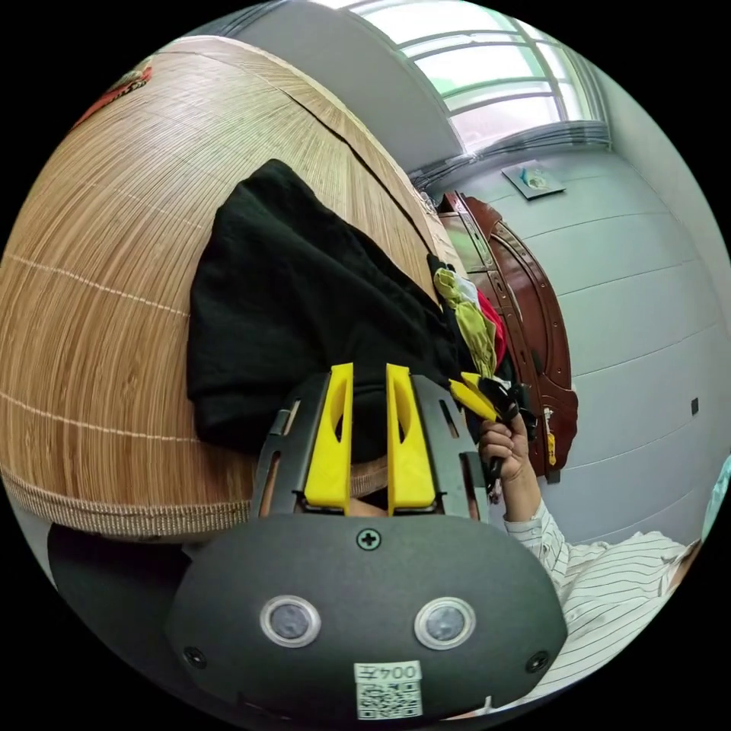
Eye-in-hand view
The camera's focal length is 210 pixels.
- What's the distance from my viewpoint to the surface at (404, 491)?
- 2.5 inches.
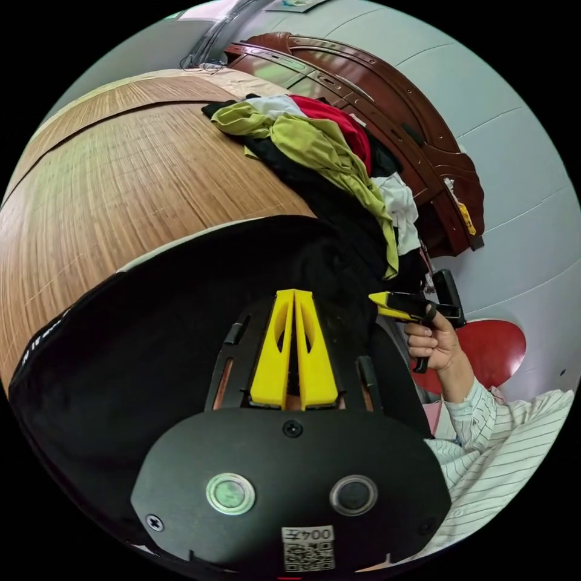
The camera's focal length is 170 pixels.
- What's the distance from my viewpoint to the surface at (236, 169)?
- 12.0 inches.
